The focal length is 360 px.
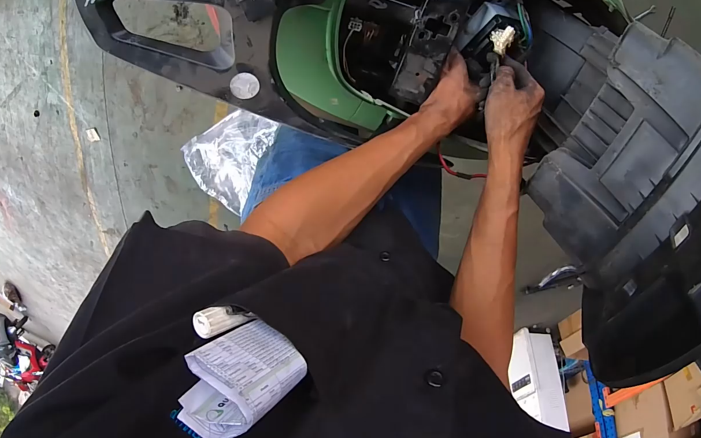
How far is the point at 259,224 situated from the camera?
297 millimetres

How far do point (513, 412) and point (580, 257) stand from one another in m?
0.19

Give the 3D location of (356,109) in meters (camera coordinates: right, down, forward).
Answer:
(0.008, -0.149, 0.473)

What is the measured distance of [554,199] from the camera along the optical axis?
35.1cm

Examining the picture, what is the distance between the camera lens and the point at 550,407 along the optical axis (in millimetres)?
2180

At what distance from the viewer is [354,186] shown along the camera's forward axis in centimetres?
34.3

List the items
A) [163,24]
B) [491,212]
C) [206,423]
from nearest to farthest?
[206,423], [491,212], [163,24]

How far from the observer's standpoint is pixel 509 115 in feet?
1.17

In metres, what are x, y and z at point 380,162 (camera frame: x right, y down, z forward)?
(0.031, -0.060, 0.370)

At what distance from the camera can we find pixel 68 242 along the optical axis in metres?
2.00

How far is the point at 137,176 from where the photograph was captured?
5.095 feet

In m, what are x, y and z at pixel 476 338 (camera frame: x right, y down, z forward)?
(0.132, 0.126, 0.346)

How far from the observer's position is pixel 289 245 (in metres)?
0.30

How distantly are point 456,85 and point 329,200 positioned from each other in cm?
23.6

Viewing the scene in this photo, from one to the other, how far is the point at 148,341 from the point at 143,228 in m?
0.13

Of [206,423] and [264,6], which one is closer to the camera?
[206,423]

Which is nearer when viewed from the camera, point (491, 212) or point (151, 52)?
point (151, 52)

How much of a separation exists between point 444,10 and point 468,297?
329 mm

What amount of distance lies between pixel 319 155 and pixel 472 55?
10.01 inches

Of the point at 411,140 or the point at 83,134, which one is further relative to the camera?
the point at 83,134

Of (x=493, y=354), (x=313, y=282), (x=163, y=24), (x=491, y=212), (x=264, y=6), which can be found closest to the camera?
(x=313, y=282)

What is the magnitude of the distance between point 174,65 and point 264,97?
0.10m

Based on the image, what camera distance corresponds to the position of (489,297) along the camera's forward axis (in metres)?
0.35
